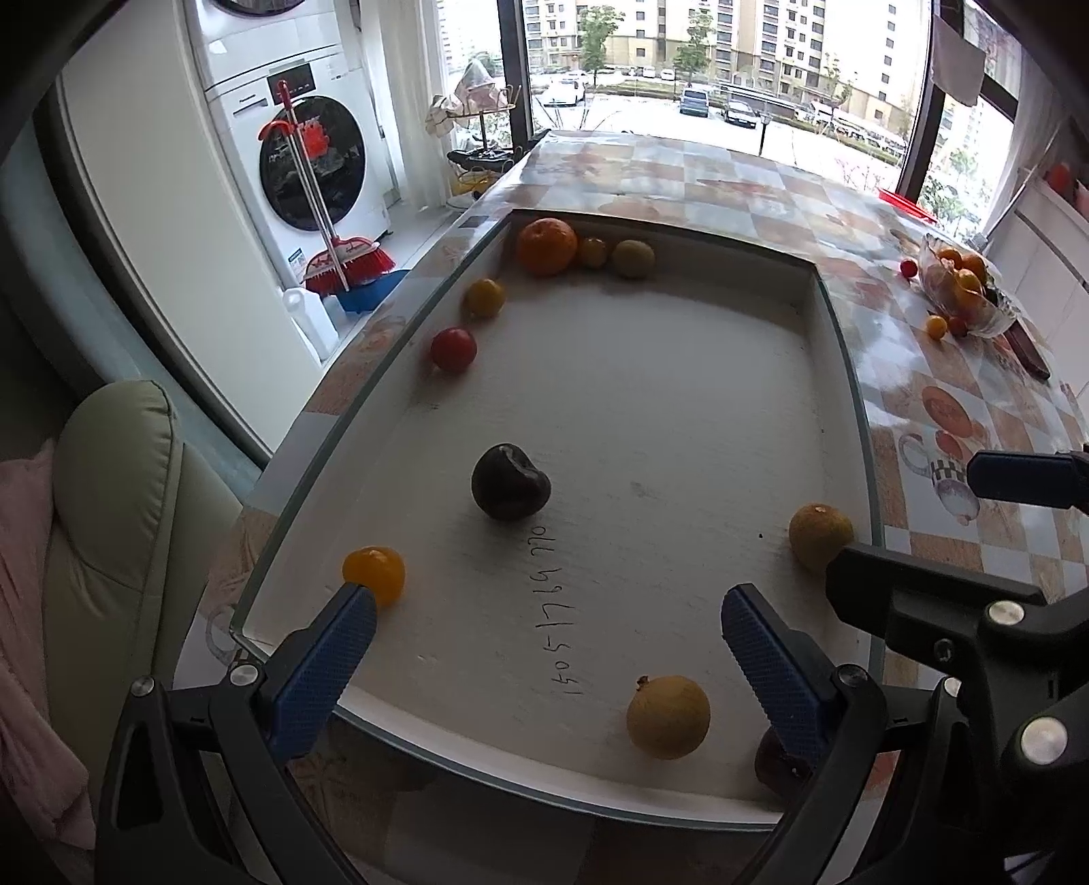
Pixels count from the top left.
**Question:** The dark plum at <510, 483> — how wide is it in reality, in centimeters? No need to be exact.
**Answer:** 3 cm

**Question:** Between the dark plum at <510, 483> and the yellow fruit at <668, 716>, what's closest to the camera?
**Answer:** the yellow fruit

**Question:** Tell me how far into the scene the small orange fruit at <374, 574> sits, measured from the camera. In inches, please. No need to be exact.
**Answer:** 5 in

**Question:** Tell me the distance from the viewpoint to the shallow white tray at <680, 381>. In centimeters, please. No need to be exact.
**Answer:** 20 cm

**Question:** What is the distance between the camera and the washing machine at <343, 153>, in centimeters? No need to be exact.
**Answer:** 102 cm

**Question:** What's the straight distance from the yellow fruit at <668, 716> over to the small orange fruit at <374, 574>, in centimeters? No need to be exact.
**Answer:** 10 cm

